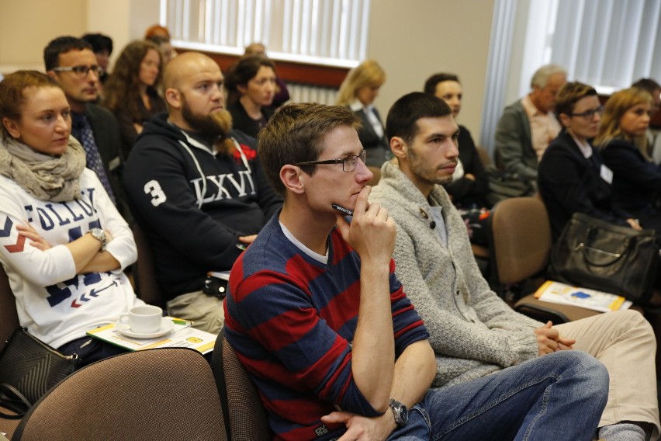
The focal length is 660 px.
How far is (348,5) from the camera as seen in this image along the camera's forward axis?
21.2 feet

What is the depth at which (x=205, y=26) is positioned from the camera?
24.1 ft

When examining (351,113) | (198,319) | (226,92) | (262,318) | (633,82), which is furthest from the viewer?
(633,82)

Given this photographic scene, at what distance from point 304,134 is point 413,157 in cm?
85

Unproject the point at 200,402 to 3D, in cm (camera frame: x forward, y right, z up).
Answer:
(139, -27, -38)

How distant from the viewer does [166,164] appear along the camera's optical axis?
2566 mm

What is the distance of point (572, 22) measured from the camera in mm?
5613

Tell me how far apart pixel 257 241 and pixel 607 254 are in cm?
212

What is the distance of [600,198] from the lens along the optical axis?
364 cm

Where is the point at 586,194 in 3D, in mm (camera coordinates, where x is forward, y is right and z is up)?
(3543, 1368, 139)

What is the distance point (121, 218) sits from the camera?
2.35 m

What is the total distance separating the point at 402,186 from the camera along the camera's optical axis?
2236 millimetres

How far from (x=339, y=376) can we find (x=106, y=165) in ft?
7.55

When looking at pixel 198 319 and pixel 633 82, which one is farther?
pixel 633 82

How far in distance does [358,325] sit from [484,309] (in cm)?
100

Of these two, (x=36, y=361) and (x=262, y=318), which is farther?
(x=36, y=361)

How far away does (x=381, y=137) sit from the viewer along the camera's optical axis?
488cm

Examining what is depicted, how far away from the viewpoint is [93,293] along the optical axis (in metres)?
2.12

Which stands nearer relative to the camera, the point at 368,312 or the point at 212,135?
the point at 368,312

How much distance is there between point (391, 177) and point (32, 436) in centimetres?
145

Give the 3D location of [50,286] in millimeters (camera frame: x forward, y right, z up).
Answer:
(2053, -867, -205)

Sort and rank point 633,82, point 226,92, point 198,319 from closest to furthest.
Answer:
point 198,319 < point 226,92 < point 633,82

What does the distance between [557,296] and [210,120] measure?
1.67m
